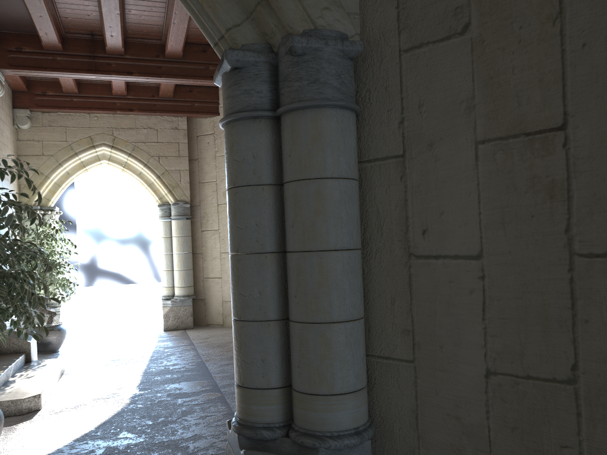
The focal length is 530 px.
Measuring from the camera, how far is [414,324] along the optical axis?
1721mm

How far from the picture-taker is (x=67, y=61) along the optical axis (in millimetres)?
5333

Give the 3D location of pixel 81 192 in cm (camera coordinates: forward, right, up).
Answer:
(859, -363, 97)

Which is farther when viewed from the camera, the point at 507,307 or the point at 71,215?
the point at 71,215

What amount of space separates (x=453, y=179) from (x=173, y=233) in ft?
19.9

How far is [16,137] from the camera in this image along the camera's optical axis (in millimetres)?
6625

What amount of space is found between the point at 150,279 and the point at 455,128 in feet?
26.2

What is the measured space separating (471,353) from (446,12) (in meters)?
1.04

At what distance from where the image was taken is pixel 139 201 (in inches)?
349

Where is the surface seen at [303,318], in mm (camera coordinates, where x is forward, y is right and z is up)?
(1709, -1, -217)

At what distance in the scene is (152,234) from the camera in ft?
29.3

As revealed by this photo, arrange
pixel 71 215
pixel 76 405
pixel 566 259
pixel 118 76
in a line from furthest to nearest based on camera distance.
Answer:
pixel 71 215
pixel 118 76
pixel 76 405
pixel 566 259

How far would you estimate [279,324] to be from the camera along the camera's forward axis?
1.80 meters

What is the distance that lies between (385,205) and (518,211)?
1.48ft

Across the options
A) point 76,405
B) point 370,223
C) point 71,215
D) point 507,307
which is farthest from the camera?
point 71,215

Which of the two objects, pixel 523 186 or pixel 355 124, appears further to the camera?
pixel 355 124

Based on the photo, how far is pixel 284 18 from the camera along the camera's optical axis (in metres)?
1.69

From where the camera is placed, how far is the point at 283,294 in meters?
1.81

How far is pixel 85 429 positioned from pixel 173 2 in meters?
3.39

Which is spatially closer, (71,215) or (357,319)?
(357,319)

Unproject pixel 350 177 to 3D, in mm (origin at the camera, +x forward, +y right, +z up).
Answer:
(1720, 154, 244)

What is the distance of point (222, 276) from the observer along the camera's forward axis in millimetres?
7328

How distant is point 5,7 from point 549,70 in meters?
4.96
